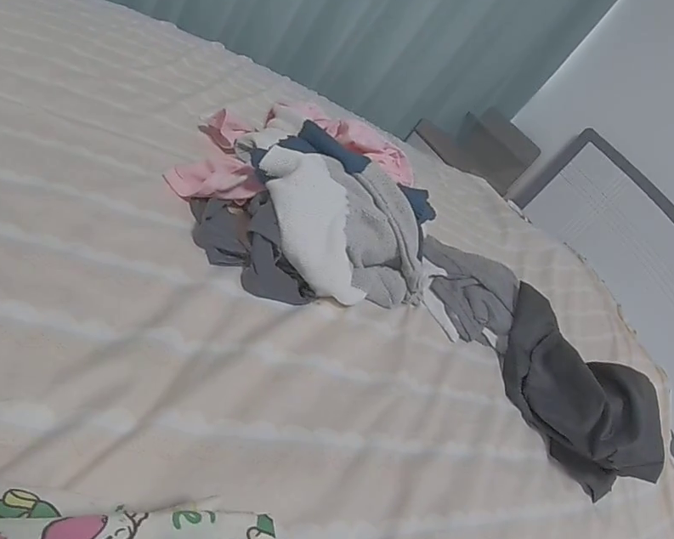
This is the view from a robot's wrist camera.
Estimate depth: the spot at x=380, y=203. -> 52.8 cm
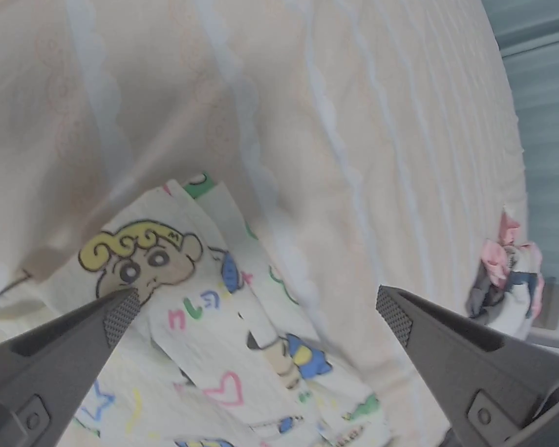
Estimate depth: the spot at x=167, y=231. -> 10.0 cm
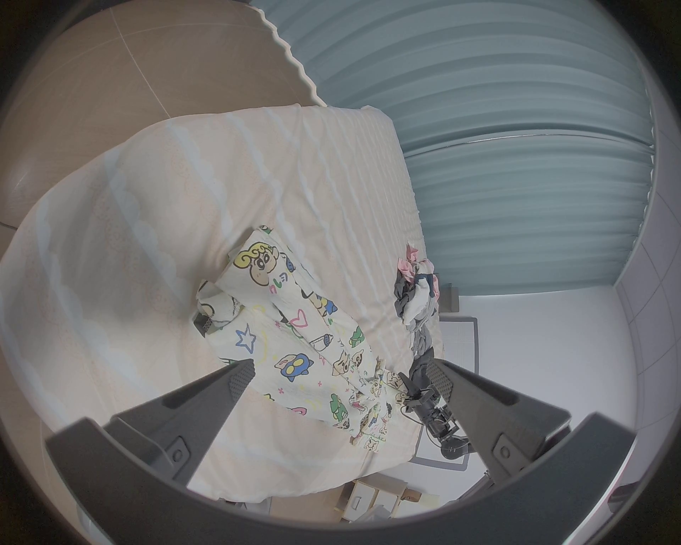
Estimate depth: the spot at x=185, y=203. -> 12.7 cm
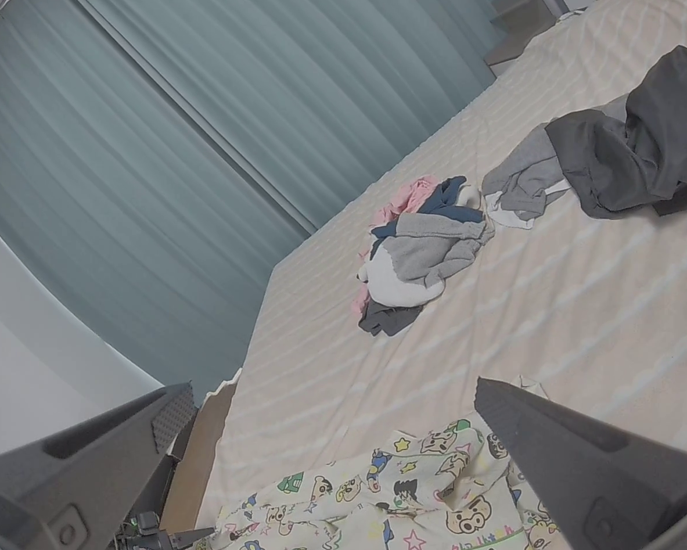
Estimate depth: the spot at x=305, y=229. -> 155.9 cm
